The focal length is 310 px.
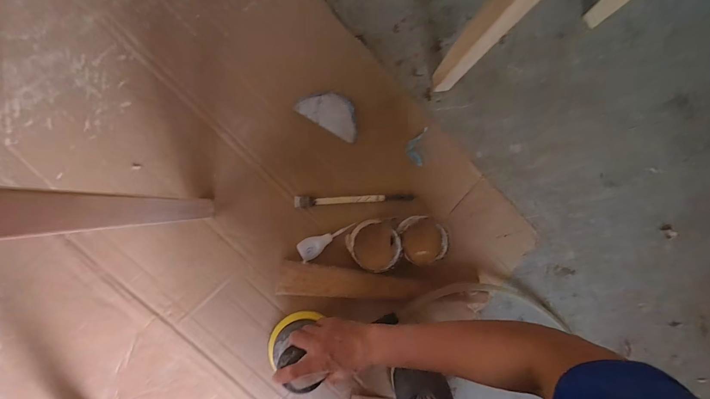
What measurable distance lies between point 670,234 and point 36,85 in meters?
1.173

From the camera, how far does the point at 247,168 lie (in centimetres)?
51.7

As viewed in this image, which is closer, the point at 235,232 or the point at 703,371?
the point at 235,232

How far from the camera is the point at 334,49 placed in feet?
1.796

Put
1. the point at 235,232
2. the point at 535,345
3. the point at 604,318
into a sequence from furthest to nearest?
the point at 604,318
the point at 235,232
the point at 535,345

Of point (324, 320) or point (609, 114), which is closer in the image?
point (324, 320)

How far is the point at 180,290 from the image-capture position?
1.608ft

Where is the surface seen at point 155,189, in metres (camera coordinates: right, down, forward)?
(-0.317, -0.015, 0.485)

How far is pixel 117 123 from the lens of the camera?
48.2cm

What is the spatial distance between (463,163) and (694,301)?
0.570 metres

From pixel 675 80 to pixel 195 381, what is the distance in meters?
1.096

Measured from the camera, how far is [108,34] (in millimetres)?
482

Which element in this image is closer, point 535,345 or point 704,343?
point 535,345

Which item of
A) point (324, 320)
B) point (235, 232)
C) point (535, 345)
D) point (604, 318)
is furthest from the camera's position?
point (604, 318)

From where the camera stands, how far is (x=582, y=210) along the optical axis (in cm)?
59.5

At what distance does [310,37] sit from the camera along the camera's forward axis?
539mm

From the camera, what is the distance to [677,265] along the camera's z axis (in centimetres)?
62.8

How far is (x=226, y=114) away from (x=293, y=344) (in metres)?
0.380

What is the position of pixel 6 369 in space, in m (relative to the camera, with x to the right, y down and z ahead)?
(-0.501, 0.244, 0.438)

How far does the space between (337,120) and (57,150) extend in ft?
1.425

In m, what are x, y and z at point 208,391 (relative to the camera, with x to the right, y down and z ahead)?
(-0.239, 0.313, 0.496)

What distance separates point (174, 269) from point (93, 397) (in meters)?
0.216

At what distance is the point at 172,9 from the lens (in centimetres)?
49.3
